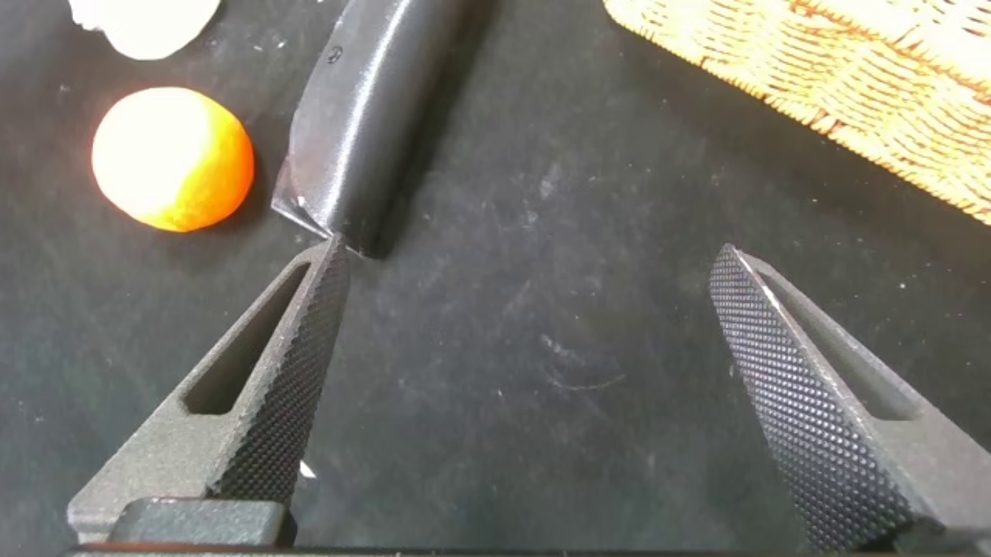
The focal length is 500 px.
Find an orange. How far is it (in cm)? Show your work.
Pixel: (174, 157)
Endpoints: (141, 222), (205, 96)
Apparent span = √((205 - 141)² + (222 - 96)²) = 141 px
Actual span ≈ 7.3 cm
Distance = focal length · actual span / apparent span = 500 · 7.3 / 141 = 25.9 cm
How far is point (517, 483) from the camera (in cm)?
22.1
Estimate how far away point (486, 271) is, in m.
0.243
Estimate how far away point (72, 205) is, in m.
0.319
